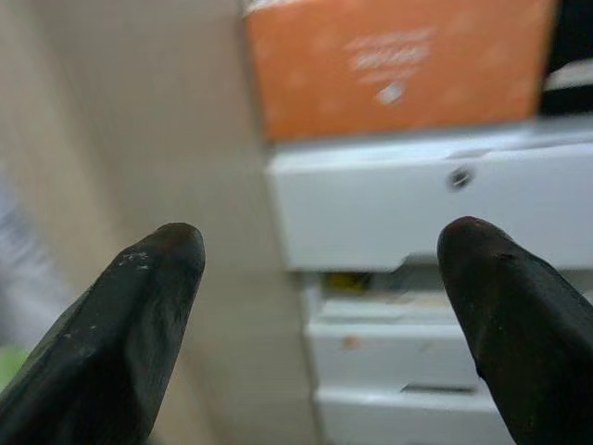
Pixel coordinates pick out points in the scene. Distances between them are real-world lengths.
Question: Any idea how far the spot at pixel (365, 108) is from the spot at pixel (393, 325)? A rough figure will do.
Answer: Roughly 32 cm.

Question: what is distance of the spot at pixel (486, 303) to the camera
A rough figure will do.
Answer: It's about 8 cm away.

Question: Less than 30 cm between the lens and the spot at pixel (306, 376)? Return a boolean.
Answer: False

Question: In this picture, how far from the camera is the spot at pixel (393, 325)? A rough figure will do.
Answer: 54 cm or so.

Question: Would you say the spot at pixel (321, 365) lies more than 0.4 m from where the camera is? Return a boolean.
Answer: True

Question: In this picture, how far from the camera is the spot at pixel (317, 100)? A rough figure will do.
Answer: Around 38 cm.

